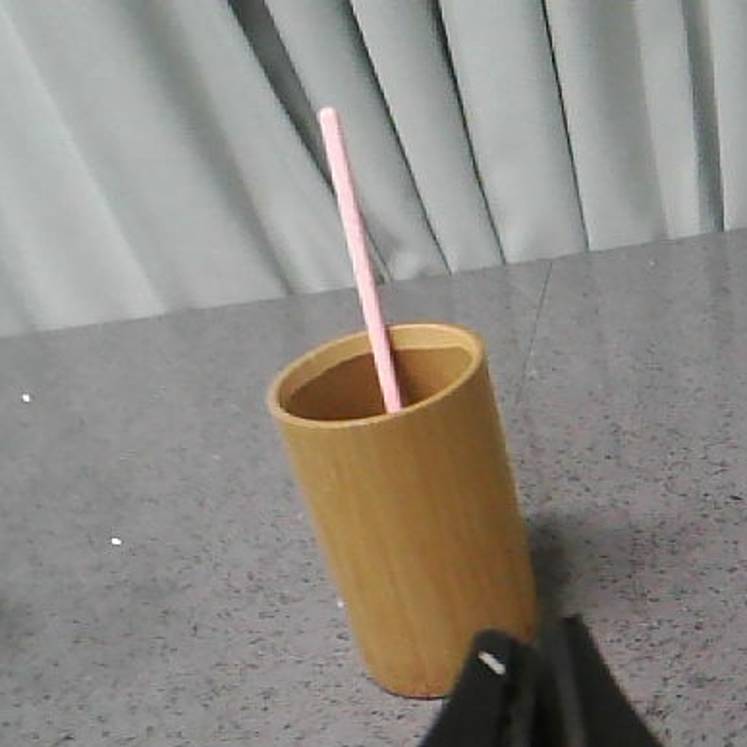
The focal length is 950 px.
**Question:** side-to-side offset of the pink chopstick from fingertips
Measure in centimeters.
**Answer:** 7.6 left

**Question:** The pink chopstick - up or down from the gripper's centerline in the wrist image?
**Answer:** up

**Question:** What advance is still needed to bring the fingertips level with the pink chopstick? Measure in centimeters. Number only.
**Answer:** 28.9

